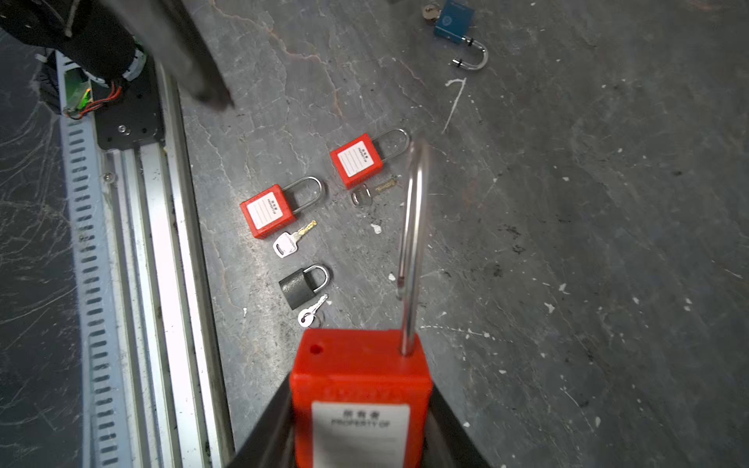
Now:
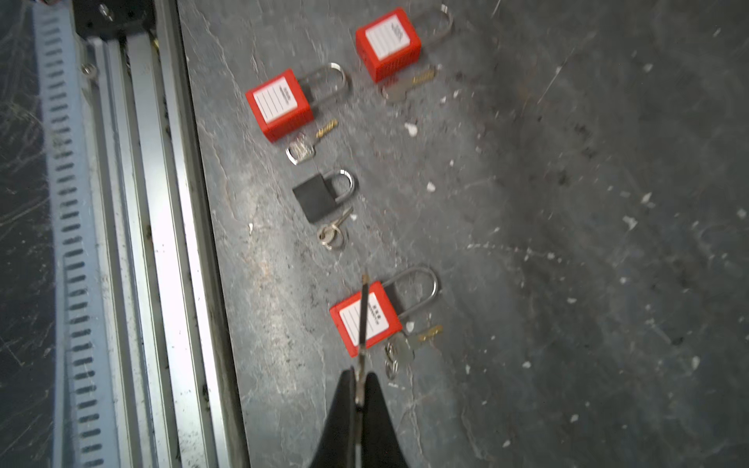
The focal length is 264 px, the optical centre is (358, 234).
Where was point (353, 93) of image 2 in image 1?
[329, 197]
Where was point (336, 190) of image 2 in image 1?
[315, 280]
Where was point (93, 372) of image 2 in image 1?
[114, 434]
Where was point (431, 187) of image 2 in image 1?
[391, 278]
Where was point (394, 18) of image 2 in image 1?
[361, 143]
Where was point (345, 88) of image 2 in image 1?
[322, 194]
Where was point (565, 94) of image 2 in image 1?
[500, 200]
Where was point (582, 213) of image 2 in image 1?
[512, 300]
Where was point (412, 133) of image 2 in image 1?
[377, 232]
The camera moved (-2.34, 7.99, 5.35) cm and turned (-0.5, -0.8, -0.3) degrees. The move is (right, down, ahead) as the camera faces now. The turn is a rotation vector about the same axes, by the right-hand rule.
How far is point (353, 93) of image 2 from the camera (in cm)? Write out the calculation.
Match in image 1: (329, 197)
Lens distortion: small, but non-square pixels can throw off triangulation
Estimated depth ≈ 24.1 cm
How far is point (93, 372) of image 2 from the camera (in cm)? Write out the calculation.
Match in image 1: (114, 434)
Lens distortion: small, but non-square pixels can throw off triangulation
Estimated depth ≈ 22.1 cm
